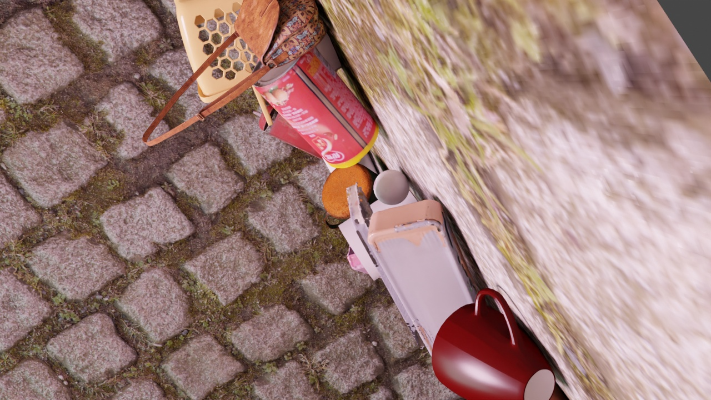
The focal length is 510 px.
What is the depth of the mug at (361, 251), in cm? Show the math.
Edges: (410, 191), (369, 275)
Actual span ≈ 12.0 cm
Apparent span = √((410 − 369)² + (275 − 191)²) = 93 px
Depth = focal length × actual span / apparent span = 510 × 12.0 / 93 = 65.8 cm
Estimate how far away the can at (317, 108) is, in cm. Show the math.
Edges: (273, 68), (359, 160)
Actual span ≈ 12.3 cm
Apparent span = √((359 − 273)² + (160 − 68)²) = 126 px
Depth = focal length × actual span / apparent span = 510 × 12.3 / 126 = 49.8 cm
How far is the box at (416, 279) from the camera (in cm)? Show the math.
Edges: (348, 187), (443, 323)
Actual span ≈ 17.9 cm
Apparent span = √((443 − 348)² + (323 − 187)²) = 166 px
Depth = focal length × actual span / apparent span = 510 × 17.9 / 166 = 55.0 cm
